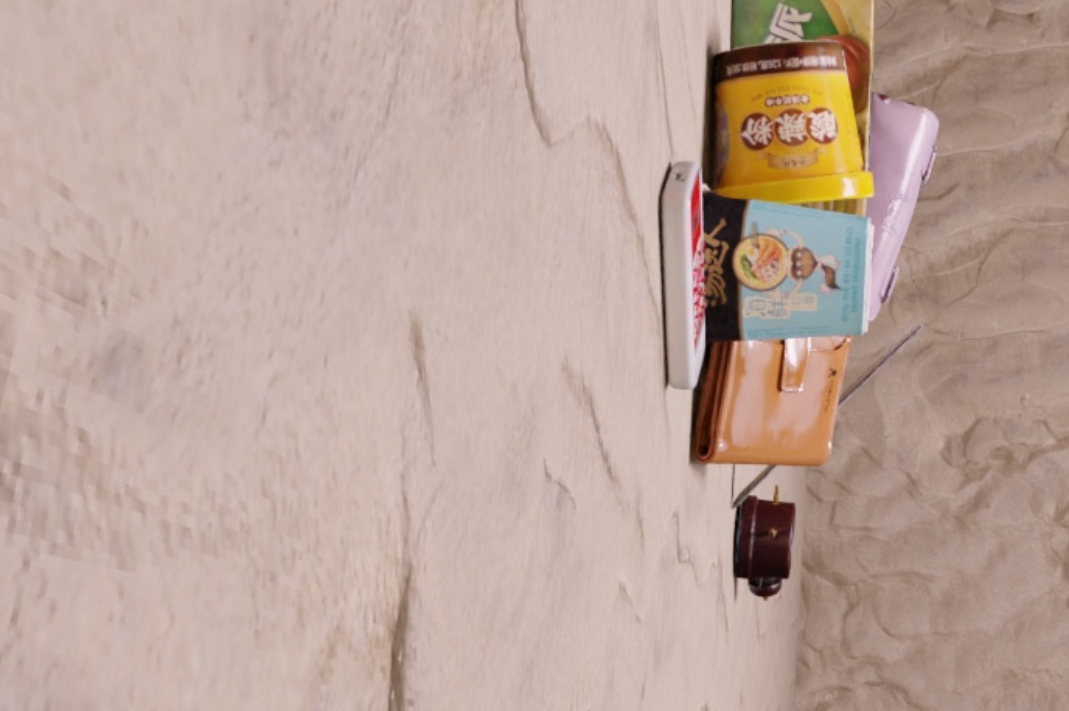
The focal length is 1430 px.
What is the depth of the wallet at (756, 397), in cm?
104.1
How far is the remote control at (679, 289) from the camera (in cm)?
84.8
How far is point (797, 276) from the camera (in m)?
0.889
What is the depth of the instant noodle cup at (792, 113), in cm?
102.8
